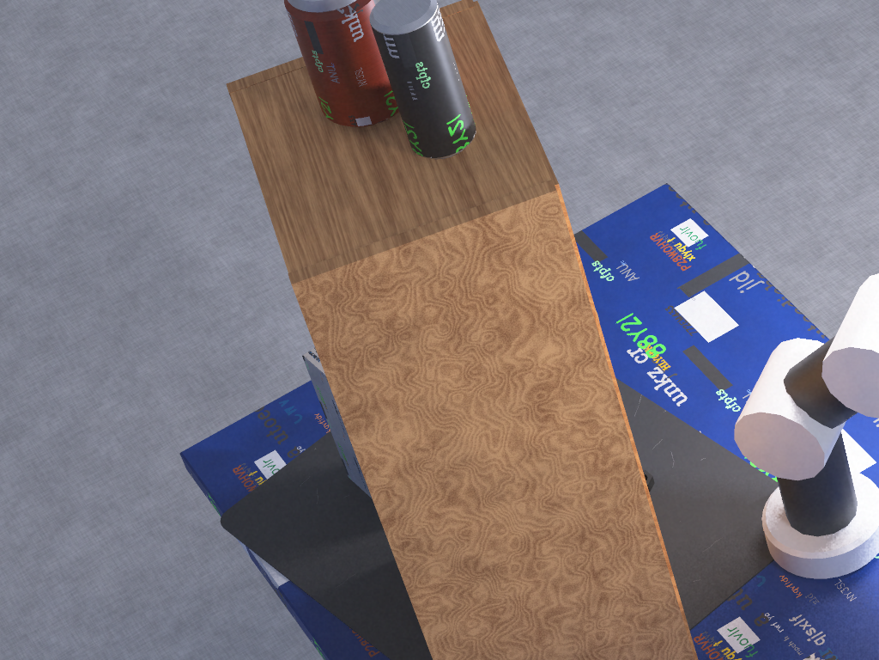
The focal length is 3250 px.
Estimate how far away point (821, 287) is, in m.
4.220
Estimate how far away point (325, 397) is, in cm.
304.9
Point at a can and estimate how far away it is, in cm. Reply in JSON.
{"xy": [423, 76], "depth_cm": 246.9}
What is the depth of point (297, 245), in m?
2.497
